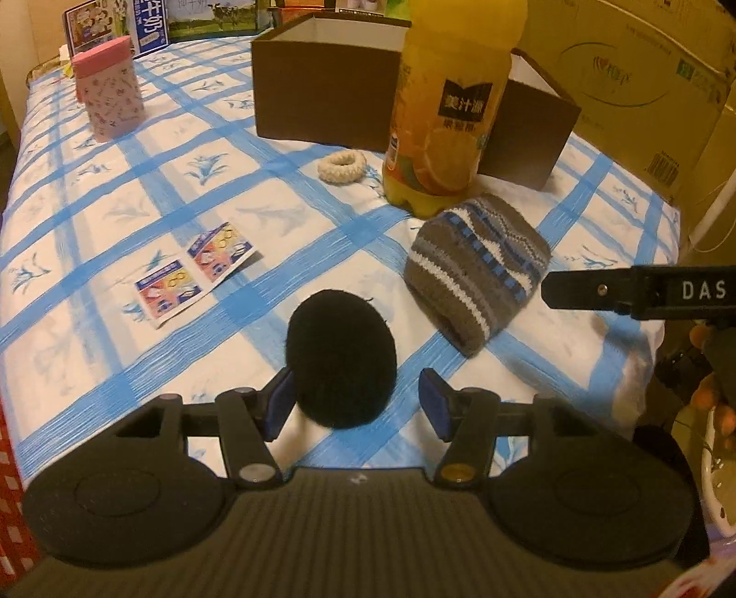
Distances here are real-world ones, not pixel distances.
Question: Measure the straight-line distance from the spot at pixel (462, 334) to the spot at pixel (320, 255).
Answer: about 12 centimeters

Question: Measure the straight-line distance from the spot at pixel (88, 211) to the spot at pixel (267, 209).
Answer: about 20 centimeters

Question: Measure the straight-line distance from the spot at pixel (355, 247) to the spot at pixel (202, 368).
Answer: about 15 centimeters

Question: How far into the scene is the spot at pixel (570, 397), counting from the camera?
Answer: about 20 centimeters

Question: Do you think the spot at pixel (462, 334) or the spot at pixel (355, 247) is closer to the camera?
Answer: the spot at pixel (462, 334)

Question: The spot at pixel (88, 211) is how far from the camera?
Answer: about 27 centimeters

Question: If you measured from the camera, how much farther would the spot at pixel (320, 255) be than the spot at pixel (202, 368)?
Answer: about 6 centimeters

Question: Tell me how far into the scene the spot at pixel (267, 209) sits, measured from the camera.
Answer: about 29 centimeters

